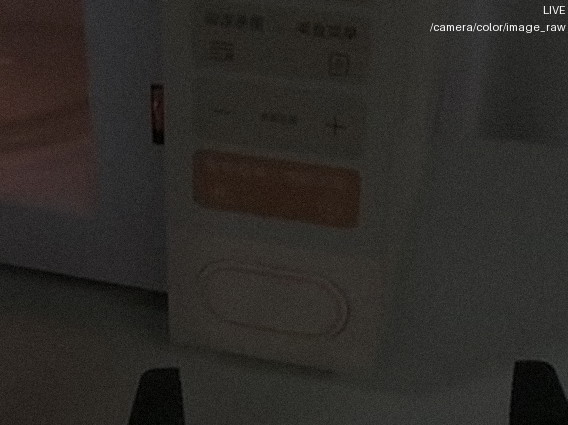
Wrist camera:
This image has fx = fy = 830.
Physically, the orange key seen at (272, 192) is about 6 cm in length.
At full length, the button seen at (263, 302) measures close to 6 cm.
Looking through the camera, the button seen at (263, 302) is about 30 cm away.
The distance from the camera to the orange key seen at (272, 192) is 29 cm.
